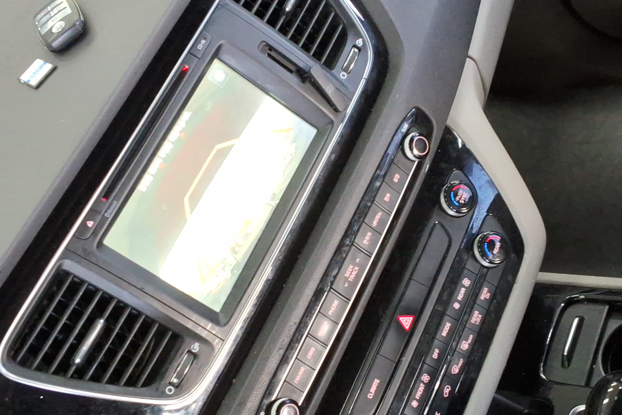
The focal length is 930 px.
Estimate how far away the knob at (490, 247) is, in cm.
87.5
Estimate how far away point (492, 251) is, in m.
0.868
